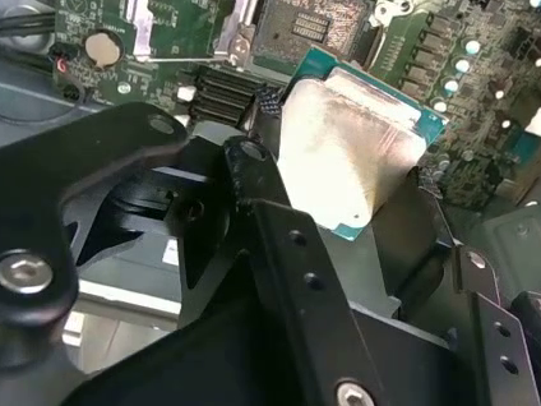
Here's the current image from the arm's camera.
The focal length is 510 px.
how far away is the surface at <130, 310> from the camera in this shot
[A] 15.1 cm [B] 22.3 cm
B
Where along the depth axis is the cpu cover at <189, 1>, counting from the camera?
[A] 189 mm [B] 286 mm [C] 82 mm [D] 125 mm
B
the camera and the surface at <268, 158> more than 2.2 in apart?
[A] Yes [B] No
A
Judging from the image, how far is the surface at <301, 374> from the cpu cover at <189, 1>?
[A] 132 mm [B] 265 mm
B
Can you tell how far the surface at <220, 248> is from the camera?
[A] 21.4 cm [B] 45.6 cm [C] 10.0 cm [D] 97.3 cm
C
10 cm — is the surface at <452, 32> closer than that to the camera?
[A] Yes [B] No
B
